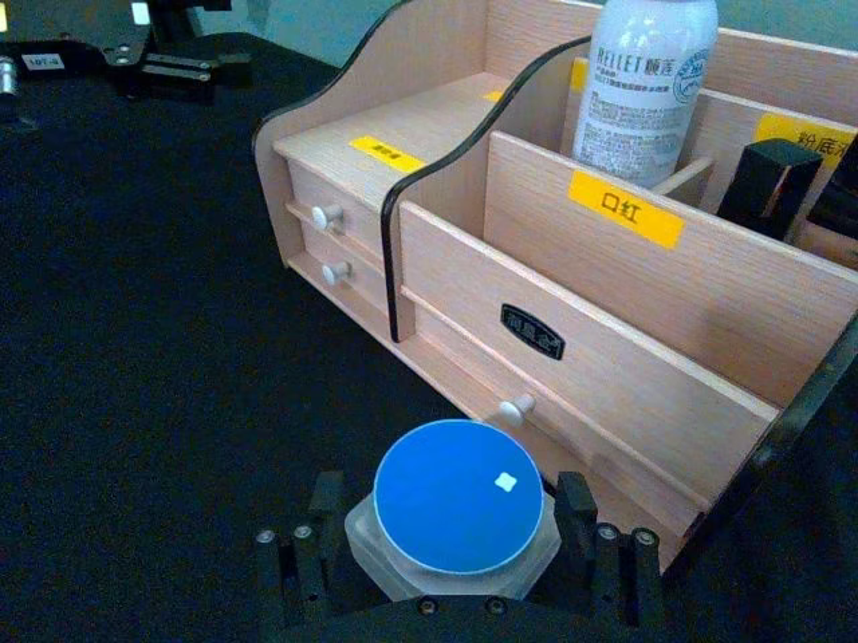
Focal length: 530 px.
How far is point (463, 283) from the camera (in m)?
0.22
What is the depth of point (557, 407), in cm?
21.8
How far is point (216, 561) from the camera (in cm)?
20.8
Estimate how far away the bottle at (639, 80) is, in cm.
20.2
